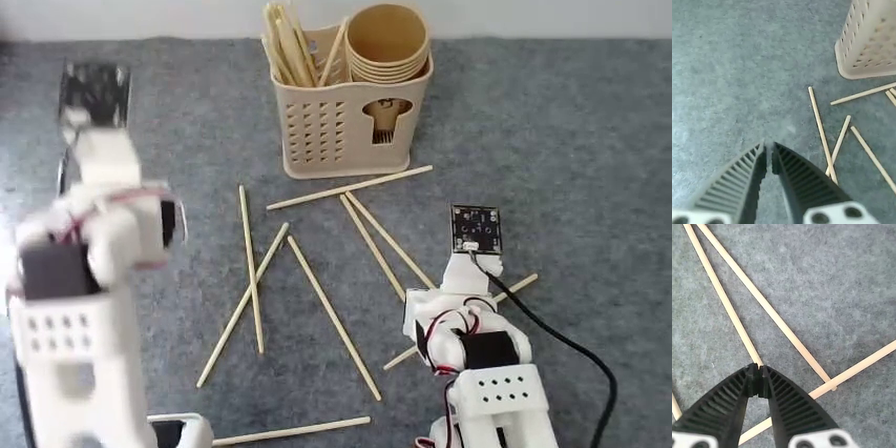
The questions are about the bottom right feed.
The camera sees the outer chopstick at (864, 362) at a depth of 156 mm.
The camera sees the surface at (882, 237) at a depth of 168 mm.
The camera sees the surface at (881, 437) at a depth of 151 mm.
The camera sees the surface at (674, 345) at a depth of 167 mm.
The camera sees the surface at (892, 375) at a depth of 156 mm.
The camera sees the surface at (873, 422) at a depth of 152 mm.
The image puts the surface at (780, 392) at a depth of 107 mm.
